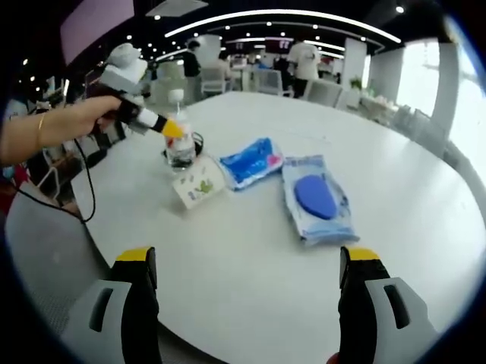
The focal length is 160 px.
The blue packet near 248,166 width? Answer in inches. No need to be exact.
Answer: 3 in
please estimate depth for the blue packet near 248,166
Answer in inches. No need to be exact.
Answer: 13 in
